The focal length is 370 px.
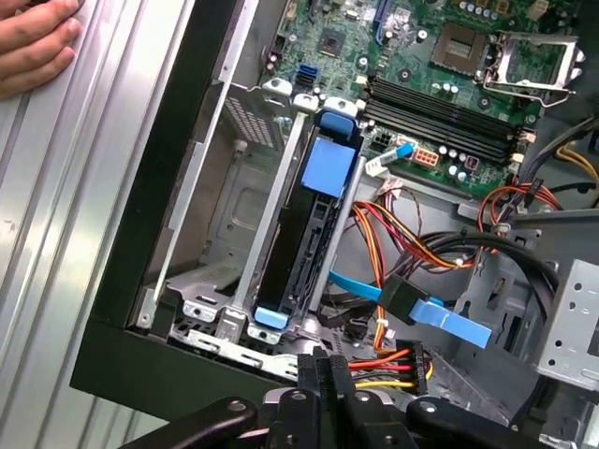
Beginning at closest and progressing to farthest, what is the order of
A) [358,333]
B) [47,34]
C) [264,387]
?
1. [264,387]
2. [358,333]
3. [47,34]

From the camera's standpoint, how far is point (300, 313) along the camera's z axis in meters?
0.199

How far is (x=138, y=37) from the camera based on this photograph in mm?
350

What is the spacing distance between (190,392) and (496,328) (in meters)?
0.230

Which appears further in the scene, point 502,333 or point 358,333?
point 502,333

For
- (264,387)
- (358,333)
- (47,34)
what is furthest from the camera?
(47,34)

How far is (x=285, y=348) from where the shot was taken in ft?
0.630

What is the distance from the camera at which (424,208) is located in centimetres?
33.8

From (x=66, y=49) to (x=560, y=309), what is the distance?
0.433m

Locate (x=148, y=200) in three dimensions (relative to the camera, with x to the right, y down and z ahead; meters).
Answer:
(-0.072, -0.014, 0.174)

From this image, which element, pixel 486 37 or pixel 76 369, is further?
pixel 486 37

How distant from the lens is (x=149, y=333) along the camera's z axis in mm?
179

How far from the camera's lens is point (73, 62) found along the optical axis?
35.0 centimetres

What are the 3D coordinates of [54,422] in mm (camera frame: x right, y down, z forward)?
(-236, 186, 352)

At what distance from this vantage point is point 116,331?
17.5cm

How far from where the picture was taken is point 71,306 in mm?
352

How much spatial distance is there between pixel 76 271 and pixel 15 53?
197mm

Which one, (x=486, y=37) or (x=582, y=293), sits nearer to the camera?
(x=582, y=293)

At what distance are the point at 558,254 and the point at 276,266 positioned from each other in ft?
0.631

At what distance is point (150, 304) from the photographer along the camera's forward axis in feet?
0.593

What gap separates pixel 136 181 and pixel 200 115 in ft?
0.143

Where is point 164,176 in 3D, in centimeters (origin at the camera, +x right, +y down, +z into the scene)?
(-6.4, -2.5, 17.4)

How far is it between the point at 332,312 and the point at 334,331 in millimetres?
14
